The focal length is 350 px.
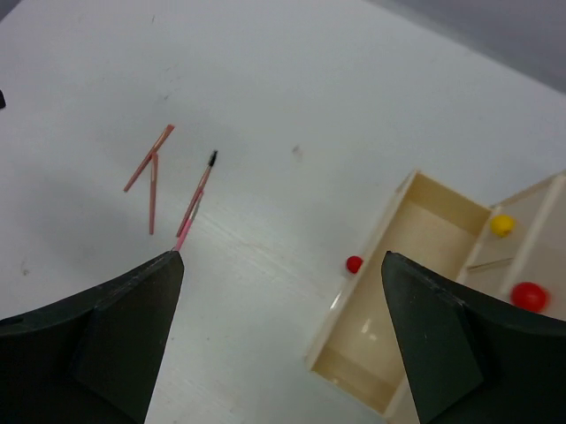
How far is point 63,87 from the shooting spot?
47.4cm

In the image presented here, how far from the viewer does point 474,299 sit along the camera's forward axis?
0.089 meters

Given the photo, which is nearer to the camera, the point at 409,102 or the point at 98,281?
the point at 98,281

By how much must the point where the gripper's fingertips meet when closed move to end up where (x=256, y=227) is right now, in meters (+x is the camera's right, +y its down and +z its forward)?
(-0.027, -0.001, 0.266)

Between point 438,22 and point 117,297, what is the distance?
1.829ft

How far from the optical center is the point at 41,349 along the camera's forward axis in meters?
0.064

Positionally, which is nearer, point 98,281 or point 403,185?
point 403,185

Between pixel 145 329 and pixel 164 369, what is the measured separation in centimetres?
30.8

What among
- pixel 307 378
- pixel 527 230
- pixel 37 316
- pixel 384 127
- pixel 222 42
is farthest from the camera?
pixel 222 42

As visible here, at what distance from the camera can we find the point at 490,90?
1.496ft

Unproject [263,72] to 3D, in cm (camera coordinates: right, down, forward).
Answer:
(-2.2, -18.7, 47.1)

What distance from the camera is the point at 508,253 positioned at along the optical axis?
0.262 m

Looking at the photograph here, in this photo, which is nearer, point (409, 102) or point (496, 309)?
point (496, 309)

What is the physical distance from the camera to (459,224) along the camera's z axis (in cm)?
40.0

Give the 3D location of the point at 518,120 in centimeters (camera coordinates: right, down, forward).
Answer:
(30.8, -11.6, 44.4)

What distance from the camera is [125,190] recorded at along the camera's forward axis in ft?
1.412

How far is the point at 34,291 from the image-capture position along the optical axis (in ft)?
1.315

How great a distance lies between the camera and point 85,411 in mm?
79

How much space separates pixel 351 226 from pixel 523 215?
0.177 m

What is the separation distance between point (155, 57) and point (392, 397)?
517 mm

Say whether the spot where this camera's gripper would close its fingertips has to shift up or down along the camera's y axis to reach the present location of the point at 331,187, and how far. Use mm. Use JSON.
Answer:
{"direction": "up", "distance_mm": 49}

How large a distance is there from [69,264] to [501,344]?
452 mm

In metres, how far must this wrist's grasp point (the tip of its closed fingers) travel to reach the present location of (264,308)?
0.258

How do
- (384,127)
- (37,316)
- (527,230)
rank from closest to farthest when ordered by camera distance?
(37,316), (527,230), (384,127)

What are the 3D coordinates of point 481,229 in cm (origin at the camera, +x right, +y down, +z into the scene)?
(22.2, 2.0, 38.0)

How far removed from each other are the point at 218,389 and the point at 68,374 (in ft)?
1.104

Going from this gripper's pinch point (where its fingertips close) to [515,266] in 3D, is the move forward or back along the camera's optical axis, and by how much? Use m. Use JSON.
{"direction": "forward", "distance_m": 0.095}
